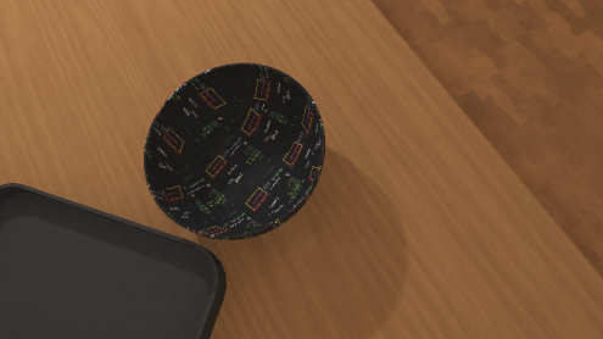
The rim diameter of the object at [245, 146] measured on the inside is 16.1 centimetres.
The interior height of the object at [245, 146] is 6.4 centimetres.
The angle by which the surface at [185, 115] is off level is 65 deg.
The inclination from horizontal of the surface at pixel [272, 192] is 0 deg.
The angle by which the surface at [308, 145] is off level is 52 deg.
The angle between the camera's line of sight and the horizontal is 69 deg.
